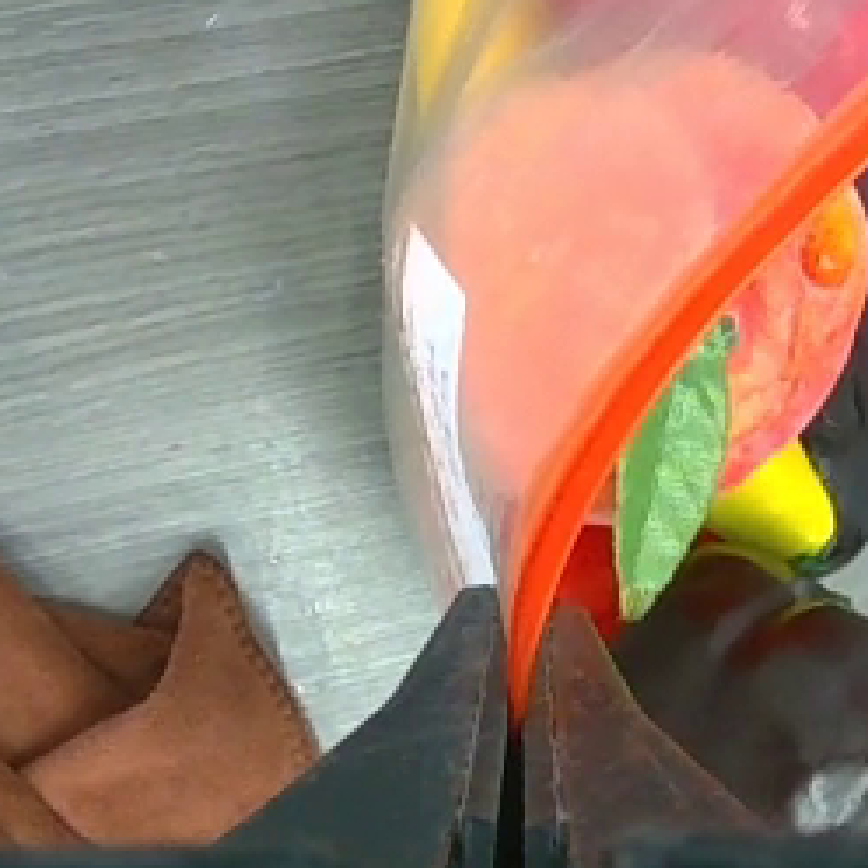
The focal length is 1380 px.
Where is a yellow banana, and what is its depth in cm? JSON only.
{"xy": [782, 512], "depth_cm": 24.5}
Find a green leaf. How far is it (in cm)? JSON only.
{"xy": [673, 467], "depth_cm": 19.3}
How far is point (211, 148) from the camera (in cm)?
32.8
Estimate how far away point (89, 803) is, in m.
0.323
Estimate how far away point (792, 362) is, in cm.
20.3
